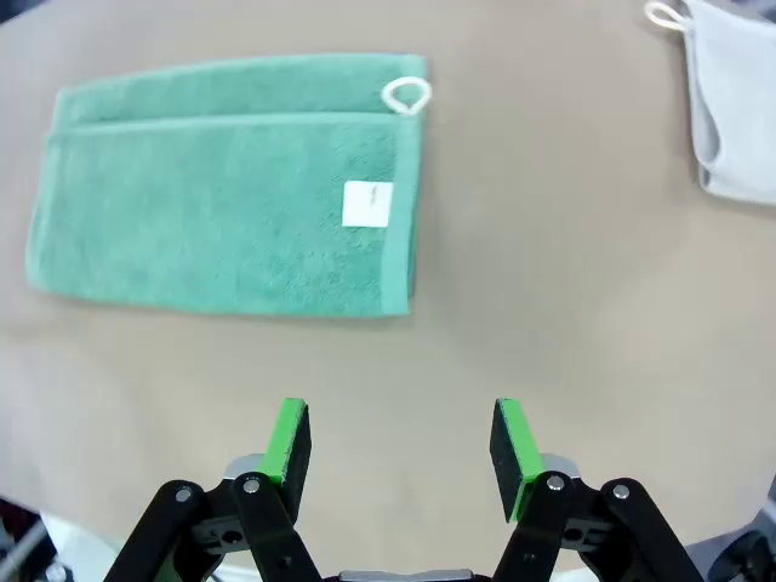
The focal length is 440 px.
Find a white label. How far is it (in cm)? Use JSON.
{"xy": [367, 199], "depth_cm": 30.8}
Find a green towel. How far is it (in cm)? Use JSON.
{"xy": [195, 182], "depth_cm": 31.3}
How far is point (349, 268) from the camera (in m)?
0.315
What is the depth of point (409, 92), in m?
0.295
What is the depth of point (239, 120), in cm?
30.2
